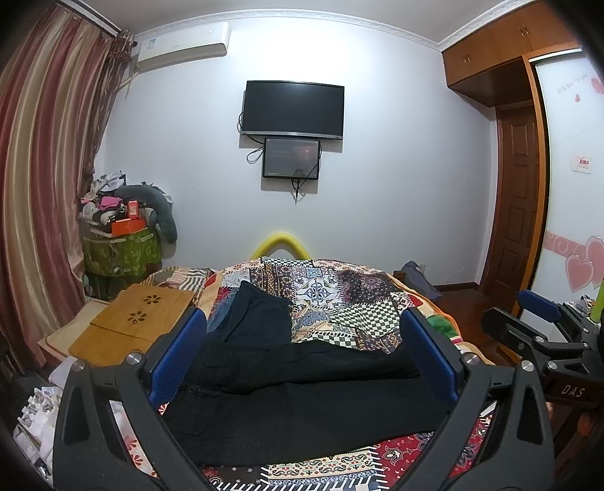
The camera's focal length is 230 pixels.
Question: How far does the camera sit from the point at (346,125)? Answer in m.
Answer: roughly 1.563 m

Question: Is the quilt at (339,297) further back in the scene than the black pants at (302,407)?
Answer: yes

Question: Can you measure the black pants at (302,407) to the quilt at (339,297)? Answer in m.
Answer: roughly 0.602 m

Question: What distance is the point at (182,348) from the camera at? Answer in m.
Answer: roughly 0.080 m

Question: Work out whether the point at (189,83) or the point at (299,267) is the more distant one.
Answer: the point at (189,83)

